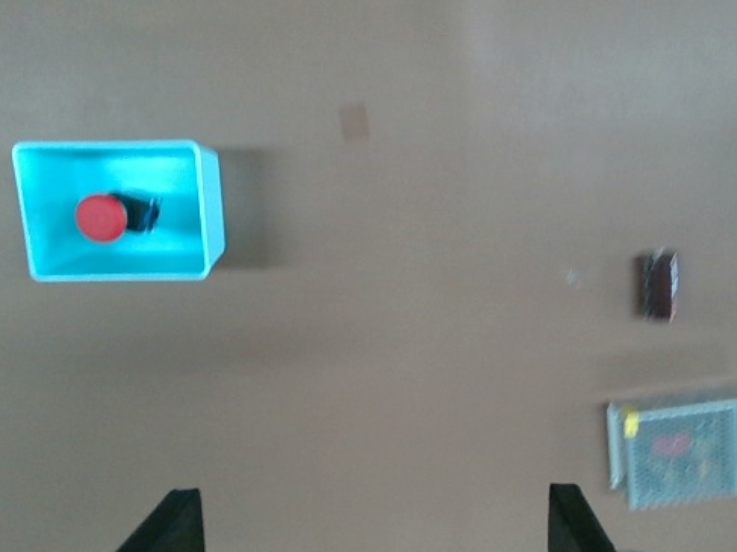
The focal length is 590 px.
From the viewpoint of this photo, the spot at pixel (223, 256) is 55.9 centimetres away.
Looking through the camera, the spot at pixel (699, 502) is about 58.9 centimetres away.
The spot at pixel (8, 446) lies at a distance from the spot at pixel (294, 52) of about 47.9 centimetres.
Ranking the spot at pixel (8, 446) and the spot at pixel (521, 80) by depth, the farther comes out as the spot at pixel (8, 446).
